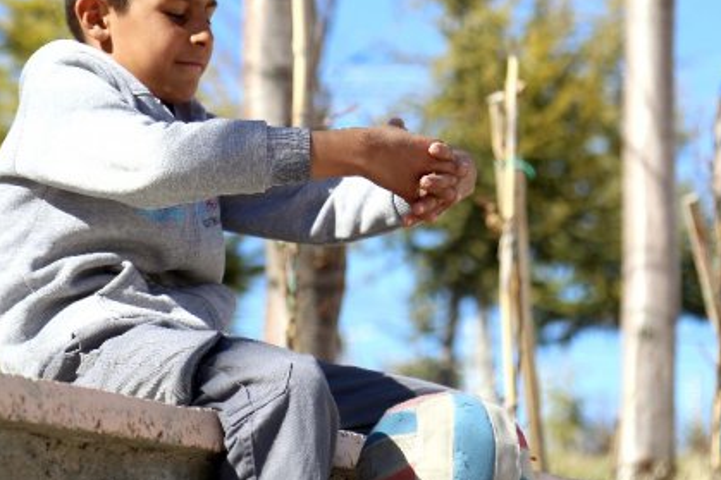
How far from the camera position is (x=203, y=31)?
9.79 ft

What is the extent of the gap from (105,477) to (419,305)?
19.4 metres

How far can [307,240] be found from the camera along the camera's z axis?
130 inches

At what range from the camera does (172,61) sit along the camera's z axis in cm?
298

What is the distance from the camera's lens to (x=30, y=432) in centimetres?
249

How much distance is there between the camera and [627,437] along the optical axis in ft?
23.6

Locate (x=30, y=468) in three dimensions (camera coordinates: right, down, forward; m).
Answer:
(-0.46, 0.32, 2.50)

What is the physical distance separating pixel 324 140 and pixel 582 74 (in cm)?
1963

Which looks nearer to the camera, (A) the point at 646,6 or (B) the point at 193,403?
(B) the point at 193,403

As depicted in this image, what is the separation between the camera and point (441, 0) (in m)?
22.9

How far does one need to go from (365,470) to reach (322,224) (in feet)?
1.91

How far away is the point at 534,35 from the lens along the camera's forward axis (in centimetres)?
2114

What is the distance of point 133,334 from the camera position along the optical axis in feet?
9.00

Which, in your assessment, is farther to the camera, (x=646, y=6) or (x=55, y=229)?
(x=646, y=6)

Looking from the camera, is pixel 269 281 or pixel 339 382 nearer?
pixel 339 382

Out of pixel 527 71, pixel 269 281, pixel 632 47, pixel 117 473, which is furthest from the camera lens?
pixel 527 71

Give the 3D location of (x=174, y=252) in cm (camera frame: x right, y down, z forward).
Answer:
(-31, 2, 293)

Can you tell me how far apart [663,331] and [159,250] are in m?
4.77

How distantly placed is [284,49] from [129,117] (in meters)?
3.14

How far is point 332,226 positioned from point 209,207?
0.97ft

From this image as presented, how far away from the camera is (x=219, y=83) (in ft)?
49.3

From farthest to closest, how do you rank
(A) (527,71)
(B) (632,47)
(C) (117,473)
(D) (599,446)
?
(A) (527,71), (D) (599,446), (B) (632,47), (C) (117,473)

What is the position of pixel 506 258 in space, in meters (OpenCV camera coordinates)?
(0.44, 0.06, 5.33)
